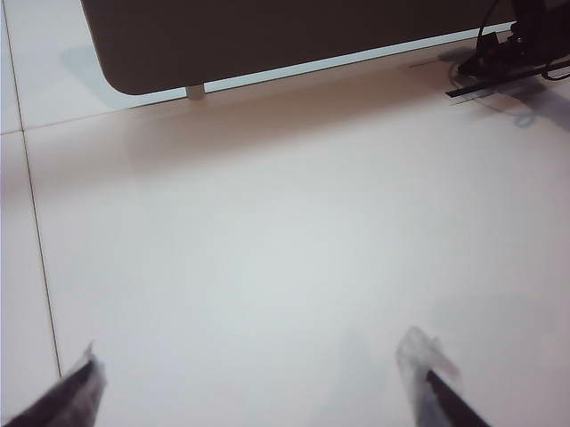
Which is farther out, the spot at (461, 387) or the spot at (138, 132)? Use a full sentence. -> Between the spot at (461, 387) and the spot at (138, 132), the greater distance from the camera belongs to the spot at (138, 132).
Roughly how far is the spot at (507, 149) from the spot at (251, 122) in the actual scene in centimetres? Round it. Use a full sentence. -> From the spot at (507, 149) to the spot at (251, 122) it is 31 cm.
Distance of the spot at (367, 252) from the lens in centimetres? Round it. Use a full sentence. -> Along the camera's viewing axis, the spot at (367, 252) is 37 cm out.
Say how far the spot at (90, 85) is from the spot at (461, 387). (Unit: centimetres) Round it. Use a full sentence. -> Going straight from the spot at (90, 85) to the spot at (461, 387) covers 54 cm.
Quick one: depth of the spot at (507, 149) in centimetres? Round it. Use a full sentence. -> The spot at (507, 149) appears at a camera distance of 49 cm.
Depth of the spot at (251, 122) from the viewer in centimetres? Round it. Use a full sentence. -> The distance from the camera to the spot at (251, 122) is 50 cm.
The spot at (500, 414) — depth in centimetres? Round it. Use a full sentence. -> The spot at (500, 414) appears at a camera distance of 28 cm.
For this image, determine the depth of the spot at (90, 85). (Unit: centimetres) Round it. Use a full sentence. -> The z-distance from the camera to the spot at (90, 85) is 53 cm.
